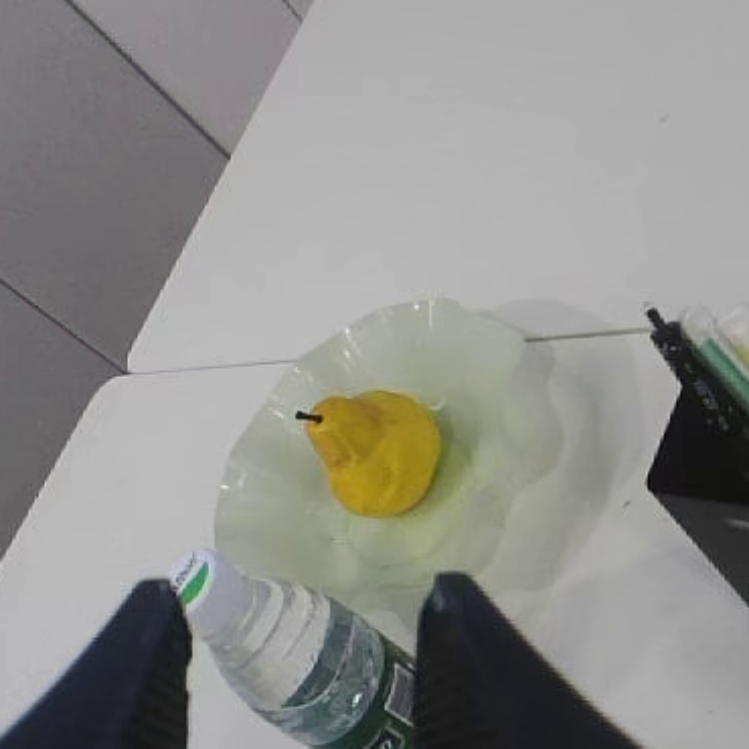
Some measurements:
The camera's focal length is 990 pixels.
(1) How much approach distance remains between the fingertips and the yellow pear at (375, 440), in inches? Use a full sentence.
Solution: The approach-axis offset between the TCP and the yellow pear at (375, 440) is 15.5 inches.
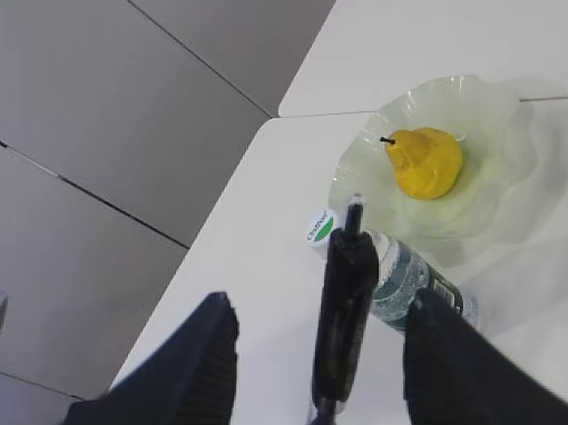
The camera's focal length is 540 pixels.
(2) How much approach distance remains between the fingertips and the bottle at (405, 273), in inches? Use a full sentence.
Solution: The approach-axis offset between the TCP and the bottle at (405, 273) is 9.4 inches.
